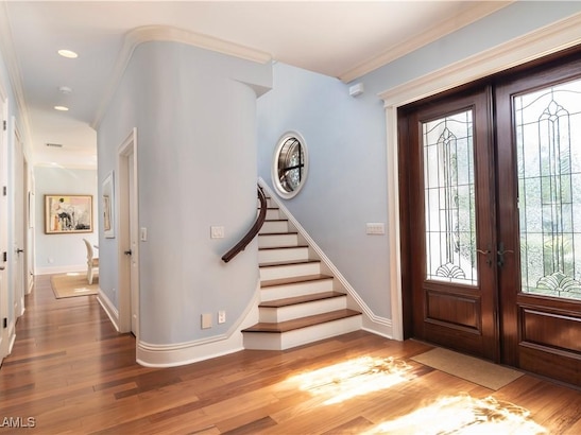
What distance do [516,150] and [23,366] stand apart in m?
4.39

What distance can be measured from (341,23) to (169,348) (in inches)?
122

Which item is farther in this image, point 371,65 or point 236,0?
point 371,65

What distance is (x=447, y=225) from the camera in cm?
322

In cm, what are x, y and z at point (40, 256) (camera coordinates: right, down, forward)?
(-635, 99, 945)

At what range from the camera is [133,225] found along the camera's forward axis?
3625mm

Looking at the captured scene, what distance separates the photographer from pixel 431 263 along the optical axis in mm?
3374

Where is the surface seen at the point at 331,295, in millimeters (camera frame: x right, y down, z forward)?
(473, 884, 4062)

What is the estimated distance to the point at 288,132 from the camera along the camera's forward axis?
210 inches

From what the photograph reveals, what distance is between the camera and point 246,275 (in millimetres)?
3493

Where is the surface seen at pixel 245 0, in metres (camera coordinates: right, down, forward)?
(-0.33, -1.61, 2.68)

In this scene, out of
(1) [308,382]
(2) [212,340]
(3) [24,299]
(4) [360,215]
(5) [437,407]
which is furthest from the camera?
(3) [24,299]

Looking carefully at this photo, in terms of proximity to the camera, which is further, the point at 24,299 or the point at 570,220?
the point at 24,299

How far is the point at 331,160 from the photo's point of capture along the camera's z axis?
4350 millimetres

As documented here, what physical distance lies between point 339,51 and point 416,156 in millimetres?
1277

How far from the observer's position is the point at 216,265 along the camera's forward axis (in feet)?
10.8

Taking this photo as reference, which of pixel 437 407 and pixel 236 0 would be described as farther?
pixel 236 0

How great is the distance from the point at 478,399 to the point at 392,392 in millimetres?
549

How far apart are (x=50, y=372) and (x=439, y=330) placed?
334 cm

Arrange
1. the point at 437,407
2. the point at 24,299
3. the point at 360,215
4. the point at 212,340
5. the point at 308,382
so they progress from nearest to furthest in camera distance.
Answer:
the point at 437,407 < the point at 308,382 < the point at 212,340 < the point at 360,215 < the point at 24,299

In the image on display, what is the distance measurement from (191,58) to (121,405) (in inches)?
109

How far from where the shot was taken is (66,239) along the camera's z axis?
9716mm

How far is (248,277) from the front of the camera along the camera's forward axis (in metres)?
3.50
